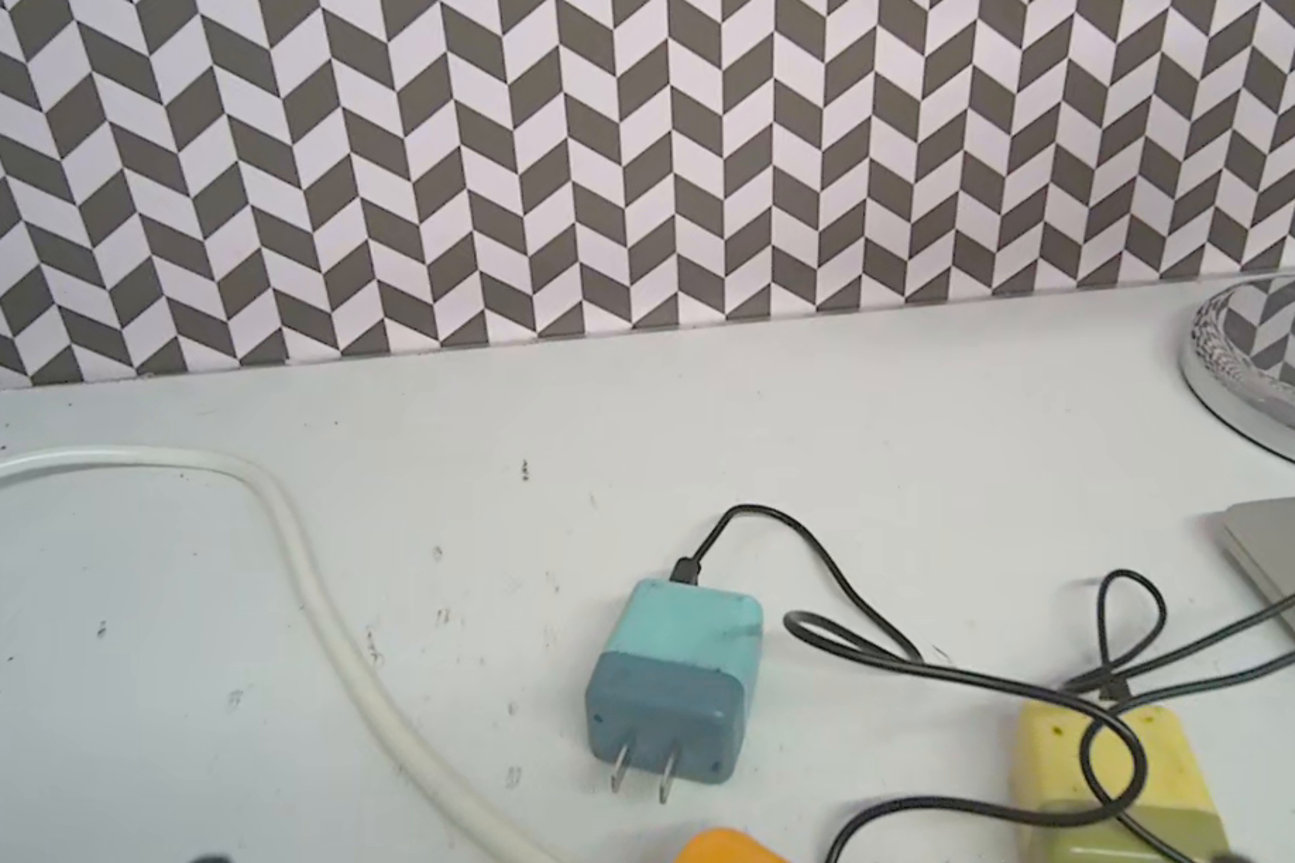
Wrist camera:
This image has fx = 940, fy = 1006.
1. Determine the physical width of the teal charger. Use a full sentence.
The teal charger is roughly 42 millimetres across.
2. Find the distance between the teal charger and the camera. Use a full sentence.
The teal charger is at a depth of 255 millimetres.
